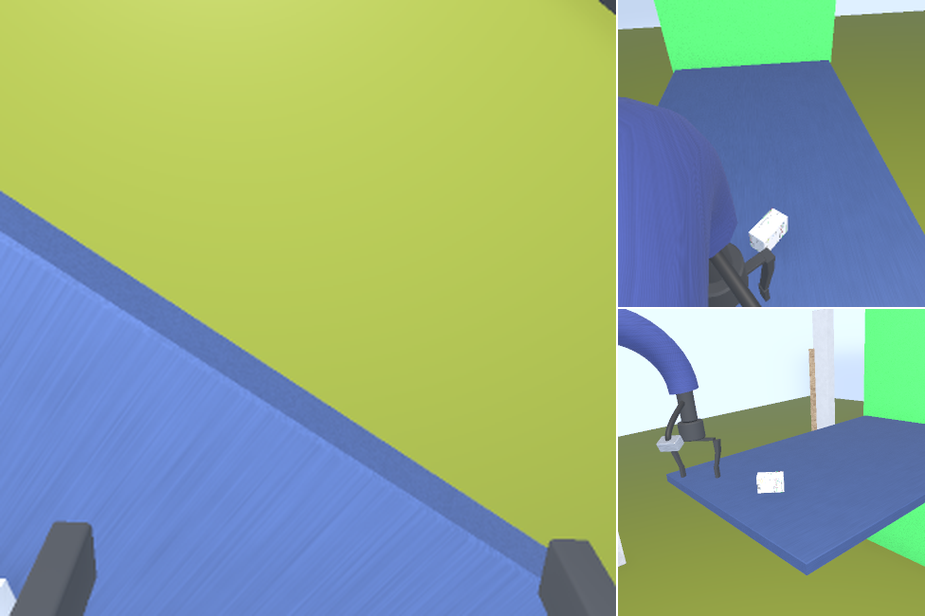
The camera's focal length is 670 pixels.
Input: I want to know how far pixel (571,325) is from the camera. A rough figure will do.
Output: 1031 millimeters
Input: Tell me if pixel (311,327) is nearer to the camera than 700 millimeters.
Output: nope
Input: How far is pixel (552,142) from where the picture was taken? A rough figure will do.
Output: 928 millimeters
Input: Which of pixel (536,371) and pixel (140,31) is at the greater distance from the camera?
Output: pixel (536,371)
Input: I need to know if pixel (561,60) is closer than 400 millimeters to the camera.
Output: nope
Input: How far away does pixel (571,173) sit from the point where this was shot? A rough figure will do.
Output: 944 millimeters
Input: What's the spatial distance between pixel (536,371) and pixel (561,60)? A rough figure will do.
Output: 455 millimeters
